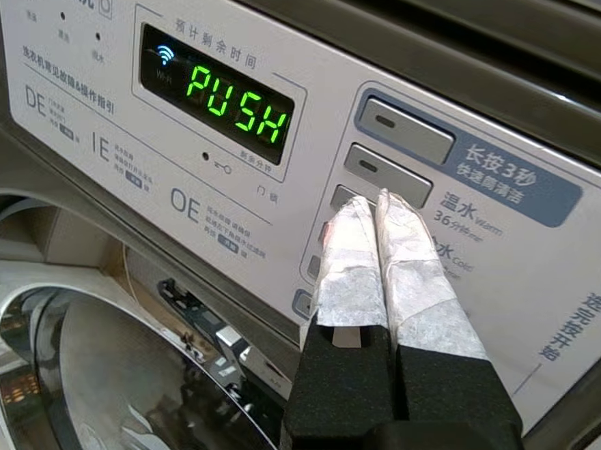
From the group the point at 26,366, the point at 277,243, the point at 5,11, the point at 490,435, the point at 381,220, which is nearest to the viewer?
the point at 490,435

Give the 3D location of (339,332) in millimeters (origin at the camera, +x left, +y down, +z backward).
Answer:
(-8, 21, -87)

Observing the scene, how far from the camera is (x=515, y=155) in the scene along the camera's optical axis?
117mm

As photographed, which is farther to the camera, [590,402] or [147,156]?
[147,156]

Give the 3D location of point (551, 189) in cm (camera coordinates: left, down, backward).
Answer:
(-6.8, -1.0, -11.5)

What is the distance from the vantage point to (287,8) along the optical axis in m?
0.140

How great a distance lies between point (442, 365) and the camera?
0.249 ft

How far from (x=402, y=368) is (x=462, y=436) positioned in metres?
0.016

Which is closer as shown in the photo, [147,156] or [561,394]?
[561,394]

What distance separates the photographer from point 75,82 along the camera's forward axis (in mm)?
211

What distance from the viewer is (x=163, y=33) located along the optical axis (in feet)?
0.559

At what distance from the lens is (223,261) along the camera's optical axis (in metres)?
0.201

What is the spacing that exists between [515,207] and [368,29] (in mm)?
67

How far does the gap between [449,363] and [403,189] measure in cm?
7.1

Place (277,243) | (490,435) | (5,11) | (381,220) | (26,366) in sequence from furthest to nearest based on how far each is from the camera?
1. (26,366)
2. (5,11)
3. (277,243)
4. (381,220)
5. (490,435)

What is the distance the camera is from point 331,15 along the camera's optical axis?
0.133 metres

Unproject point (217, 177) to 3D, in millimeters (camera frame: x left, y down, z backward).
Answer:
(33, -19, -183)

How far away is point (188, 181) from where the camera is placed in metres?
0.193

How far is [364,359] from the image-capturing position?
0.079 meters

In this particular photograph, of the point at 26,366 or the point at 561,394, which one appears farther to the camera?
the point at 26,366

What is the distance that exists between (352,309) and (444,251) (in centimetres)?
6.1

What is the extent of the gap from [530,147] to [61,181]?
0.238 m

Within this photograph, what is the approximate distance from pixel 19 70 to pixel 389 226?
0.219m
